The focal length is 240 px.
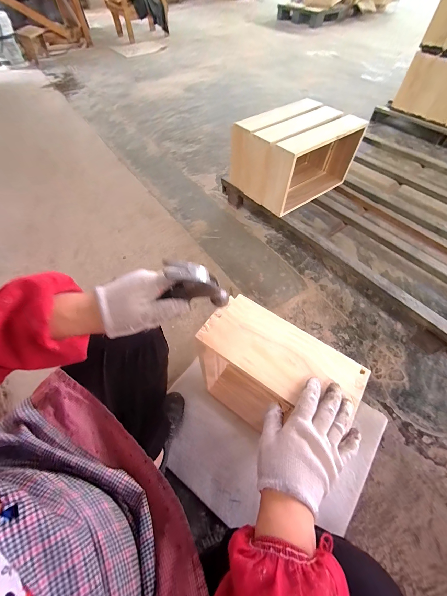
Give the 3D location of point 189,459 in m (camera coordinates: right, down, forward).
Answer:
(-0.095, 0.454, 0.668)

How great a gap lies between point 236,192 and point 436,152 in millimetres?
1430

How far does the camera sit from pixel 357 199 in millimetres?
1138

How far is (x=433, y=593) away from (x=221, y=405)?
2.078 ft

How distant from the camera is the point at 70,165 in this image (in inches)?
62.12

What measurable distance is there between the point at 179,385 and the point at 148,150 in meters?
1.56

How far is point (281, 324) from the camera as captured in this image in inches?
16.17

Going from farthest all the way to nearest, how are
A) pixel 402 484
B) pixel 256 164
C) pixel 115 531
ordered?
pixel 256 164 → pixel 402 484 → pixel 115 531

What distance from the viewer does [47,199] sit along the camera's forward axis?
4.629 ft

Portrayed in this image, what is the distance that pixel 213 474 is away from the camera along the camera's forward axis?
2.148 ft

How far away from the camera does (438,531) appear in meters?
0.60

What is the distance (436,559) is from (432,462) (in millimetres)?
207

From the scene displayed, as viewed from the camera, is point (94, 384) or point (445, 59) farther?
point (445, 59)

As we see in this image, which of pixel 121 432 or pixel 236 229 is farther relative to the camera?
pixel 236 229

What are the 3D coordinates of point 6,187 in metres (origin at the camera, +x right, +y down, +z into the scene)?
(-1.376, -0.700, 1.508)

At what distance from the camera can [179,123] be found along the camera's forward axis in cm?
181.0

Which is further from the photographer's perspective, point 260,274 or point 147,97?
point 147,97

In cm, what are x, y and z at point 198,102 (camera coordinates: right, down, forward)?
(-21.5, -168.8, 205.7)

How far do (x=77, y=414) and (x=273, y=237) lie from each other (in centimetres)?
102.8

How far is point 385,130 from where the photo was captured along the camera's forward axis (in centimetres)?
172.9

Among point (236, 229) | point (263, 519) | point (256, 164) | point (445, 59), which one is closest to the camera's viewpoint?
point (263, 519)

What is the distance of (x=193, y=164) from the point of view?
151.5 centimetres

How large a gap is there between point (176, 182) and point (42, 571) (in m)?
1.48
